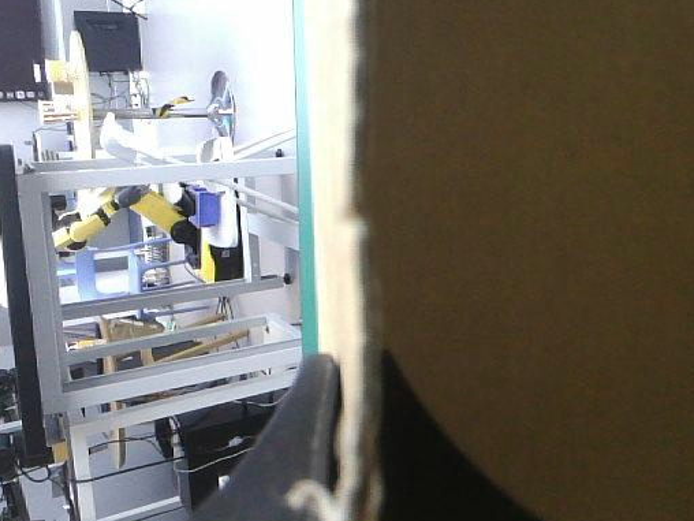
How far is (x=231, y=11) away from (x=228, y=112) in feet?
1.835

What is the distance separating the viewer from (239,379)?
221.9 centimetres

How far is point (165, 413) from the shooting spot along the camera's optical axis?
2054mm

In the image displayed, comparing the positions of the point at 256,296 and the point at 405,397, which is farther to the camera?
the point at 256,296

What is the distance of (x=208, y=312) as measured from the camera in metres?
4.028

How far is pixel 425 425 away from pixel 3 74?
5482mm

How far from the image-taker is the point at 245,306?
3.683 metres

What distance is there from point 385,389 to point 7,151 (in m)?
2.003

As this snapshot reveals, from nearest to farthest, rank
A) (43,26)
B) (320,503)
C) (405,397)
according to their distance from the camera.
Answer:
(320,503), (405,397), (43,26)

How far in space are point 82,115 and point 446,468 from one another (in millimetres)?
4798

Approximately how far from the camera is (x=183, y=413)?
7.091ft

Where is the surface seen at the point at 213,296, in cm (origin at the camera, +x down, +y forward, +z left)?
(16.2, 310.1, 60.9)

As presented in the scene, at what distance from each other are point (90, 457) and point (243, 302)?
1.554 m

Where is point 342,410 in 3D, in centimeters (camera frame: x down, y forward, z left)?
(2.2, 10.1, 0.1)

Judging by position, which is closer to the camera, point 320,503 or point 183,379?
point 320,503

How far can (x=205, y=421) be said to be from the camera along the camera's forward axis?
2174mm

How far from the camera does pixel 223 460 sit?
2176 millimetres

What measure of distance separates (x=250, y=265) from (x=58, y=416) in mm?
1336

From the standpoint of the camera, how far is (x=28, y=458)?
1897 millimetres

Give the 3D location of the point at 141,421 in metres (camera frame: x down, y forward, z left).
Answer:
(0.474, 2.027, 0.605)

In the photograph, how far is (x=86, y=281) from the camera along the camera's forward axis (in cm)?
453.4

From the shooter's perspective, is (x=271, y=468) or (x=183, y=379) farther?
(x=183, y=379)

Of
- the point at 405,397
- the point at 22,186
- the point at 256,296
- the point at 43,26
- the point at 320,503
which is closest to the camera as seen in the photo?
the point at 320,503
